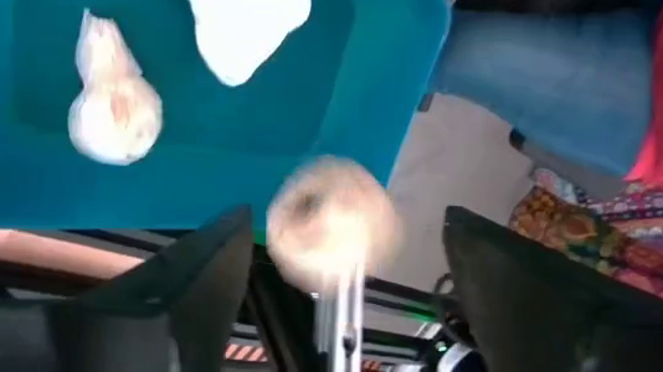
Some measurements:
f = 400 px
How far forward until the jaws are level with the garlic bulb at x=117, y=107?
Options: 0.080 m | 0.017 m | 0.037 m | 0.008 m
0.080 m

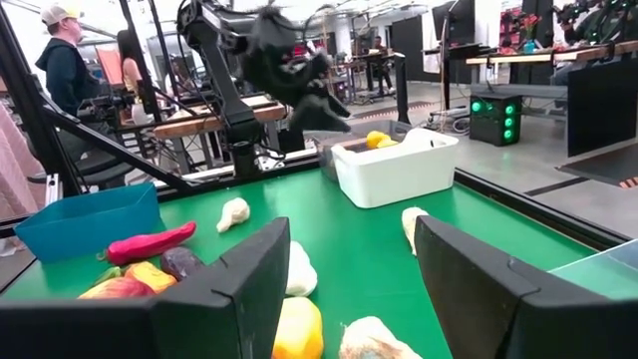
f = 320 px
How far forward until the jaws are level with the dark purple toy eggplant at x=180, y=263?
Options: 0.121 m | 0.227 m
0.227 m

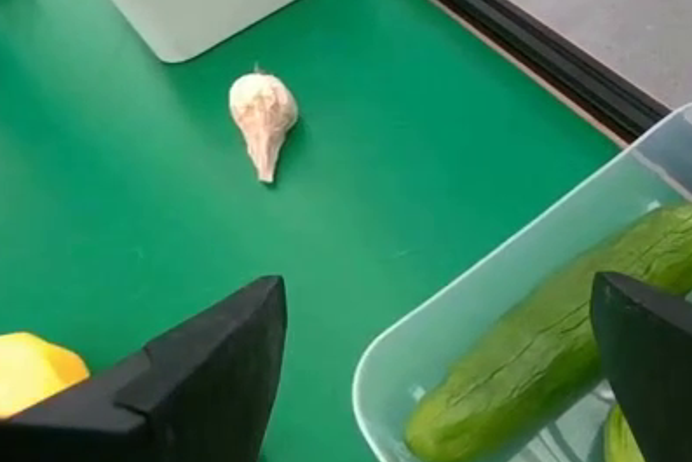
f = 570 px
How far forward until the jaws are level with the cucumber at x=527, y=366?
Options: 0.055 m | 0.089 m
0.089 m

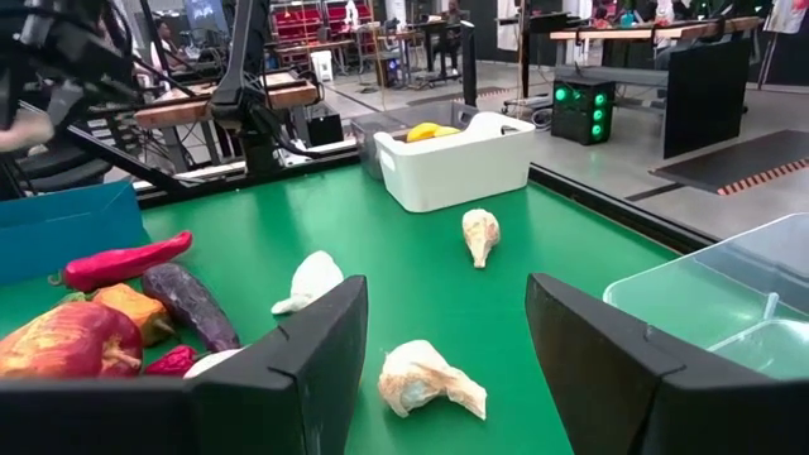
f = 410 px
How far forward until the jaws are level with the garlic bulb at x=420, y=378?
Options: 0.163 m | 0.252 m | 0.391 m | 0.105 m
0.105 m

